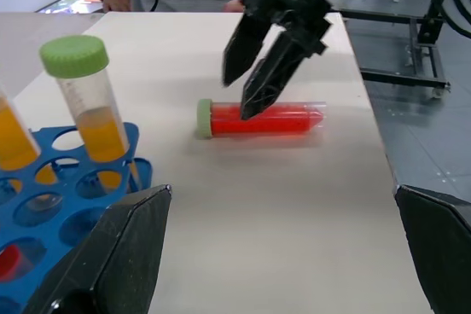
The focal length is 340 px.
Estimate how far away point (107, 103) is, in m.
0.210
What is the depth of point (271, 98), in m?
0.262
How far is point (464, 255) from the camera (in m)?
0.070
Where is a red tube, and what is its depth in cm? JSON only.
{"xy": [261, 118], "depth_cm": 30.2}
